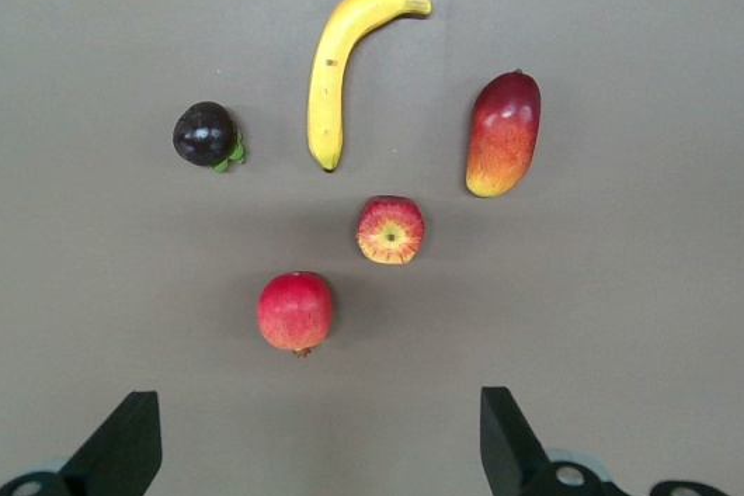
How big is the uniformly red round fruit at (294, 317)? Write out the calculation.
Physical size ≈ 8.2 cm
Endpoints: (294, 271), (294, 354)
Size in the image = 354 - 271 = 83 px
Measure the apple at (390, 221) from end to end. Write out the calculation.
Physical size ≈ 6.5 cm
Endpoints: (390, 196), (390, 263)
Size in the image = 263 - 196 = 67 px
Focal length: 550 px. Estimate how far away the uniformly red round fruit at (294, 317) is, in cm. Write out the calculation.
Distance from the camera = focal length × physical size / size in the image = 550 × 8.2 / 83 = 54.3 cm
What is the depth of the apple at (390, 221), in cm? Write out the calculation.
Distance from the camera = focal length × physical size / size in the image = 550 × 6.5 / 67 = 53.4 cm
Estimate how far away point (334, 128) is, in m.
0.52
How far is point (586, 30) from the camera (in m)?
0.53
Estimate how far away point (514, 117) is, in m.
0.49
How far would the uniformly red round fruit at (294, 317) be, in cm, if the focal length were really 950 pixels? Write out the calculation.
Distance from the camera = focal length × physical size / size in the image = 950 × 8.2 / 83 = 93.9 cm
